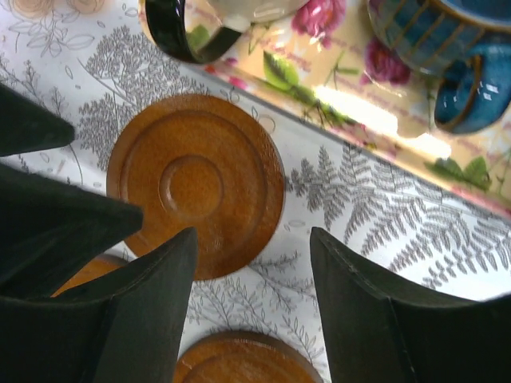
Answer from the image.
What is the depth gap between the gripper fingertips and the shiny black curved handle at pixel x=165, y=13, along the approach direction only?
3.5 centimeters

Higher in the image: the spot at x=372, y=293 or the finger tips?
the finger tips

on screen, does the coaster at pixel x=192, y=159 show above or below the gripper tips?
above

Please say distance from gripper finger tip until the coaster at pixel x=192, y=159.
6.4 centimeters

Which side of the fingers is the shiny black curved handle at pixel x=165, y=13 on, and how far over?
3.0 centimeters left

